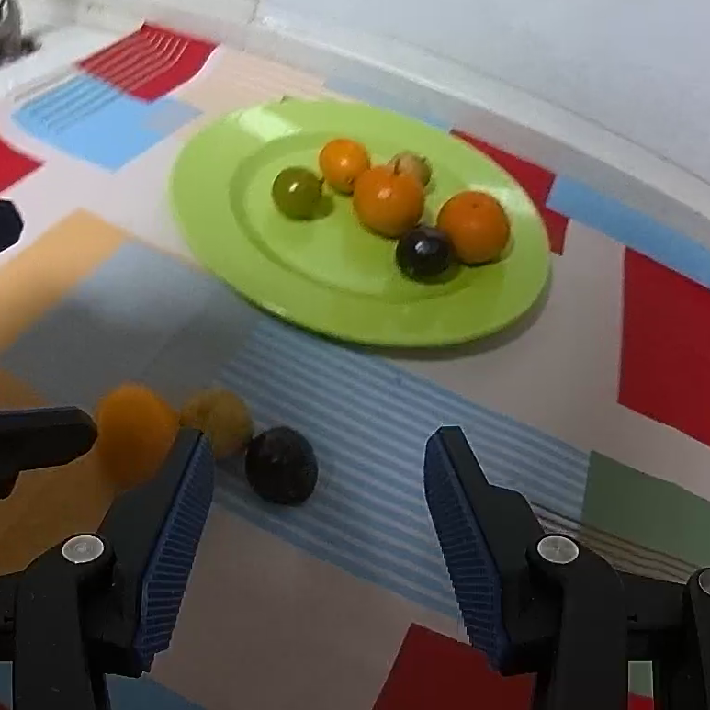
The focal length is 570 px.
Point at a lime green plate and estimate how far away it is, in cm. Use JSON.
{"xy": [328, 276], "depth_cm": 28.4}
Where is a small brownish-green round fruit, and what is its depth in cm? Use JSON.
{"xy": [298, 190], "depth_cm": 30.0}
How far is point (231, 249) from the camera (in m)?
0.271
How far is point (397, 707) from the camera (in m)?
0.149
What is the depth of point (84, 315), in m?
0.244
